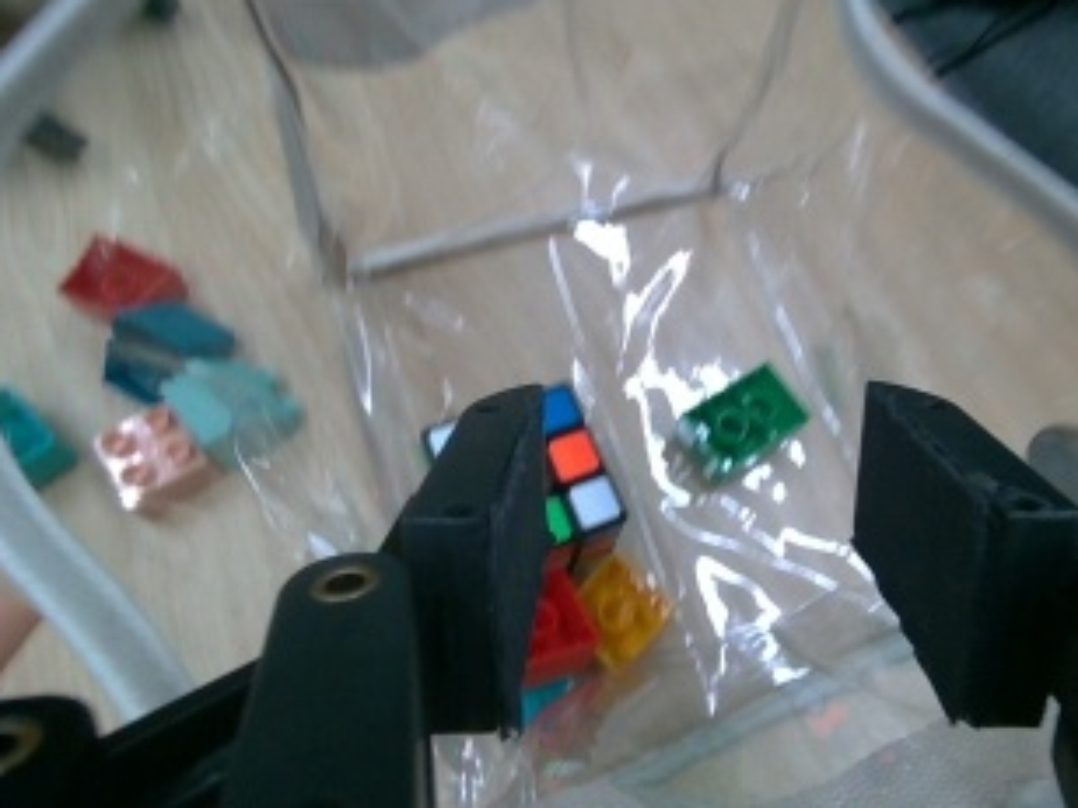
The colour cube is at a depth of 0.262 m.
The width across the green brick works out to 0.032 m.
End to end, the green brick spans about 0.057 m.
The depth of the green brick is 0.319 m.
